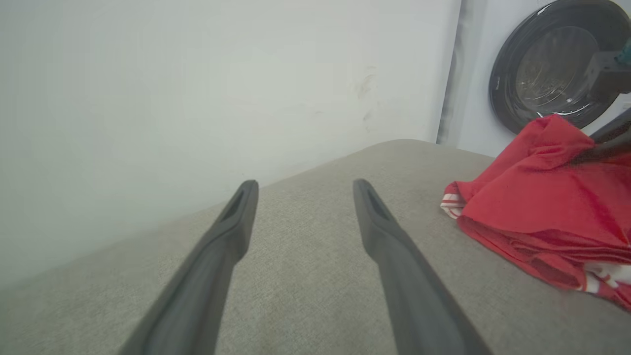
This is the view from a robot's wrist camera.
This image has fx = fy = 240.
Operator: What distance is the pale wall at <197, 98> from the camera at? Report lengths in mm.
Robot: That's 447 mm.
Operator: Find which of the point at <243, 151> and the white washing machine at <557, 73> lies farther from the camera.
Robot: The white washing machine at <557, 73> is deeper.
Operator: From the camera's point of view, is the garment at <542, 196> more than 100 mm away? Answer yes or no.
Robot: Yes.
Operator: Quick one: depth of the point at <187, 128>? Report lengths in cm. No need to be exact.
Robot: Around 45 cm.
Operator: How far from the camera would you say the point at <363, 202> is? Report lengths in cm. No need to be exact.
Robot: I'd say 9 cm.
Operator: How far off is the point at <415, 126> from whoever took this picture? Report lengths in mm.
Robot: That's 927 mm.
